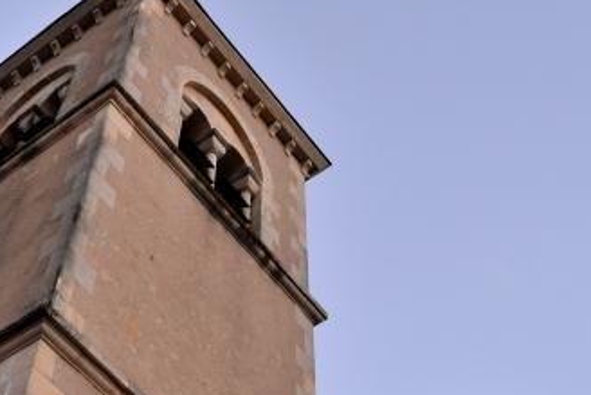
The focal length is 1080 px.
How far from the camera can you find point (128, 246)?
8147mm

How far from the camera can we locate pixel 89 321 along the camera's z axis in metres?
7.07

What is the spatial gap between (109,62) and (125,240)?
329 centimetres

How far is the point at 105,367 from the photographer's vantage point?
6734mm

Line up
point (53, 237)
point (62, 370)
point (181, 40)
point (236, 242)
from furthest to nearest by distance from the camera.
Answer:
point (181, 40)
point (236, 242)
point (53, 237)
point (62, 370)

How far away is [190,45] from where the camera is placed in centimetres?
1266

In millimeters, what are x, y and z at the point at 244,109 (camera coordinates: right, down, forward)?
(-621, -1071, 13050)

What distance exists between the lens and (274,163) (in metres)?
13.0

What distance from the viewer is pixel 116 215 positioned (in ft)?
27.1

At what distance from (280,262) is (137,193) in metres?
2.22

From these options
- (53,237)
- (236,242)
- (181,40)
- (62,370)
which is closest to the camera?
(62,370)

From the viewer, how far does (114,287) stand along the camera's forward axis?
762 cm

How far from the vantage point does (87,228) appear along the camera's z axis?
7751mm

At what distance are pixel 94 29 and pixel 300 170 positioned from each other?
314 centimetres

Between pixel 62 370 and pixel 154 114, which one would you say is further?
pixel 154 114

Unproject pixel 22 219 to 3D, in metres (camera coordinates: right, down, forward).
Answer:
(-2.19, 0.18, 8.51)

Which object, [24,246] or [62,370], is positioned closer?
[62,370]

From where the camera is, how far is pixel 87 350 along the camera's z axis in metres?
6.67

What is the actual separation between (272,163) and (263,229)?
1.80m

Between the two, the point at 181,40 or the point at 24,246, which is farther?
the point at 181,40

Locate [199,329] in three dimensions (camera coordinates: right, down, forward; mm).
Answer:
(-752, 1025, 8417)

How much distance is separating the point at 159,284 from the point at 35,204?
1263 mm

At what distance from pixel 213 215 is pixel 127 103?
1290mm
